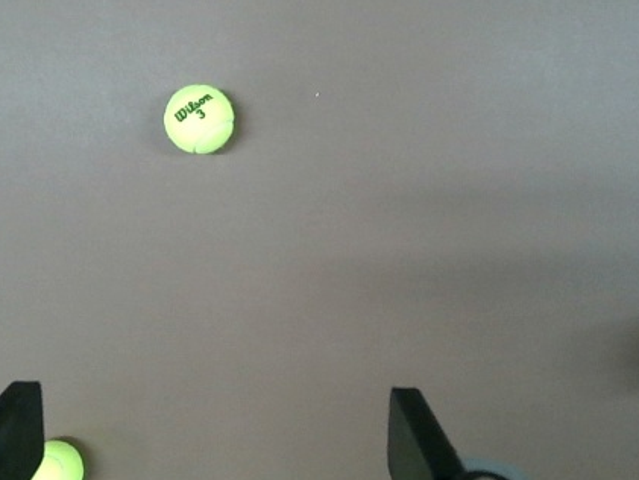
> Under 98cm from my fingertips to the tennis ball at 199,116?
yep
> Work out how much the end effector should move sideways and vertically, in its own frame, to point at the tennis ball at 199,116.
4.2cm left, then 10.5cm up
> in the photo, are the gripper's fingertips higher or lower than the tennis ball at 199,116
lower
